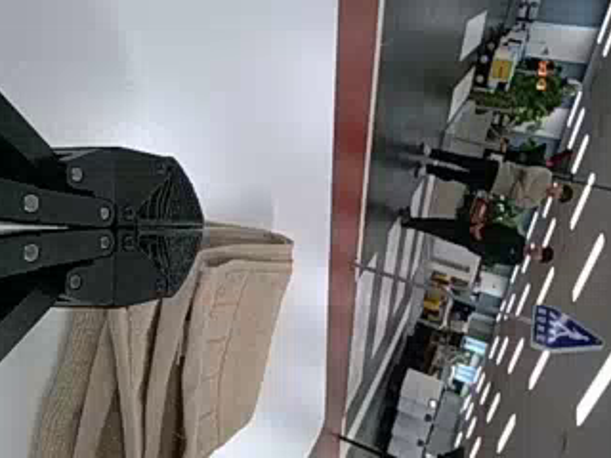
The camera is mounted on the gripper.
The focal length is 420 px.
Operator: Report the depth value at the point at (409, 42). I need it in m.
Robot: 3.57 meters.
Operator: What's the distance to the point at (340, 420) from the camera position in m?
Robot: 5.15 meters.
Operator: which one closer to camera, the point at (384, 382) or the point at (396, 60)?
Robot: The point at (396, 60).
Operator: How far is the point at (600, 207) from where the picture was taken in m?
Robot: 6.54 meters.
